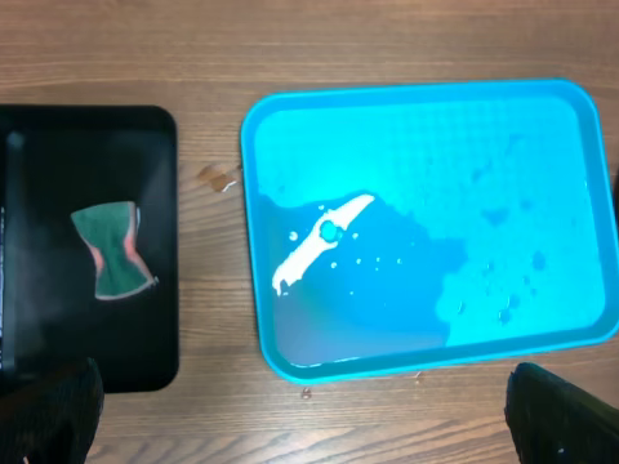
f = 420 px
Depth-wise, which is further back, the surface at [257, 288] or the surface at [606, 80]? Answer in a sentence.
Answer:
Of the surface at [257, 288] and the surface at [606, 80], the more remote from the camera is the surface at [606, 80].
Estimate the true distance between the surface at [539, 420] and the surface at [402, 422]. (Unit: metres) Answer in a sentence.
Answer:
The Euclidean distance from the surface at [539, 420] to the surface at [402, 422] measures 0.403 m.
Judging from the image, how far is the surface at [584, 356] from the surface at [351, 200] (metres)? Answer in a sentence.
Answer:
The actual distance between the surface at [584, 356] and the surface at [351, 200] is close to 0.324 m.
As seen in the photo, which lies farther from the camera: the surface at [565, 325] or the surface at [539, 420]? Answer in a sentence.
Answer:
Of the two, the surface at [565, 325] and the surface at [539, 420], the farther is the surface at [565, 325].
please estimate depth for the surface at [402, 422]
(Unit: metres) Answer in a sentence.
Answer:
The surface at [402, 422] has a depth from the camera of 0.447 m.
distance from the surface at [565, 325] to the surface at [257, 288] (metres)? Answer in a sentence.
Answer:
The actual distance between the surface at [565, 325] and the surface at [257, 288] is close to 0.351 m.
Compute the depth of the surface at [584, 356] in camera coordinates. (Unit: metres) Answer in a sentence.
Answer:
In this image, the depth of the surface at [584, 356] is roughly 0.479 m.
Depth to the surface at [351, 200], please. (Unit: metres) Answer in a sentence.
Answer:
The distance from the camera to the surface at [351, 200] is 0.456 m.
